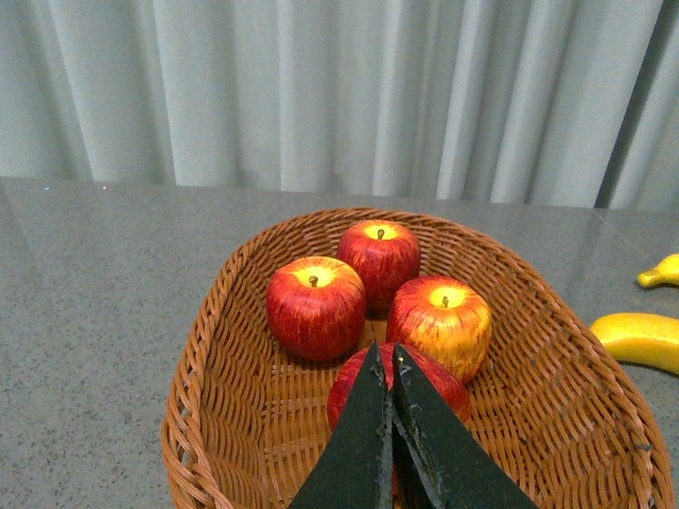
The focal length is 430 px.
Input: Is the apple located at [314, 294] too wide for the jaws at an opening of 3.6 inches?
Output: Nope.
Input: one word, left or right: which side of the apple located at [314, 294] is the wicker basket located at [562, 419] on in the picture?
Output: Right.
Input: Regarding the picture, is the apple located at [314, 294] down or up from the wicker basket located at [562, 419]?
Output: Up.
Input: Seen in the photo, is the apple located at [314, 294] positioned left or right of the banana located at [640, 338]?
Output: Left.
Input: Picture-wise, does getting the wicker basket located at [562, 419] to the banana located at [640, 338] require moving it down or up?
Output: Up.
